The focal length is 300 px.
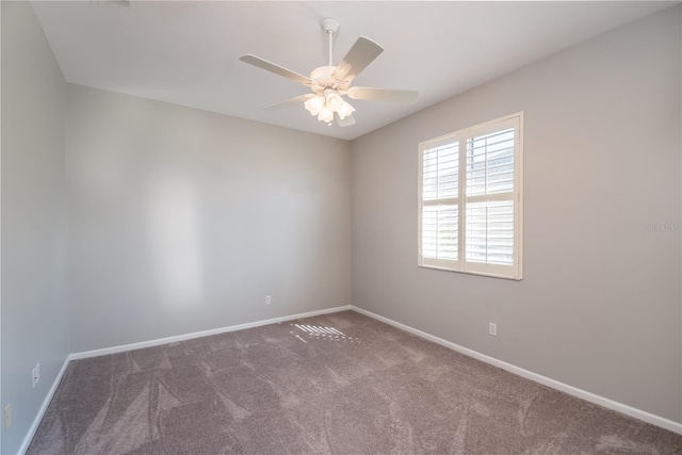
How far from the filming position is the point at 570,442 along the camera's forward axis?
1860 millimetres

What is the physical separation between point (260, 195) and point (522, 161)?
3.09 metres

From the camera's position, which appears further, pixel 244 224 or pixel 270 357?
pixel 244 224

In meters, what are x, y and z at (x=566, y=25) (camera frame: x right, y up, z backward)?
(1.59, 1.43, -2.10)

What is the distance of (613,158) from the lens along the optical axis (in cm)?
215

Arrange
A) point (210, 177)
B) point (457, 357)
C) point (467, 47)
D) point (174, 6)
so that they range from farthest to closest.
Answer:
point (210, 177) → point (457, 357) → point (467, 47) → point (174, 6)

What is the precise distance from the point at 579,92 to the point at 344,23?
1.88m

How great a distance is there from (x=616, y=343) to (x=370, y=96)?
2511 millimetres

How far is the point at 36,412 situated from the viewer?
6.60ft

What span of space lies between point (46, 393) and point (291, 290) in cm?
262

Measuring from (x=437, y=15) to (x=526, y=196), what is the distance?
1.64 meters

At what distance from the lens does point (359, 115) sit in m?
3.78

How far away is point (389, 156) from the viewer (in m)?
4.12

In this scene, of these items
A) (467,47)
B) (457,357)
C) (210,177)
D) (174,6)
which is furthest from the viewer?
(210,177)

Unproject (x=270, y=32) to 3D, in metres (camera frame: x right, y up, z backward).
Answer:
(-0.52, 1.44, -2.20)

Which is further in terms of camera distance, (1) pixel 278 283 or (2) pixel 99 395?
(1) pixel 278 283

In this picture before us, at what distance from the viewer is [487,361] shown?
293 centimetres

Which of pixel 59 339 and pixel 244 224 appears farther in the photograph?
pixel 244 224

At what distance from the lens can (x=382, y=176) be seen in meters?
4.27

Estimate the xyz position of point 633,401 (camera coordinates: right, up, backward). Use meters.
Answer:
(2.05, -1.22, -2.08)

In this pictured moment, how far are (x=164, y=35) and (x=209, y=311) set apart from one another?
293cm

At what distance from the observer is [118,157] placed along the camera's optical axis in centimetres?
321

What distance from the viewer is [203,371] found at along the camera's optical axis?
2799 millimetres
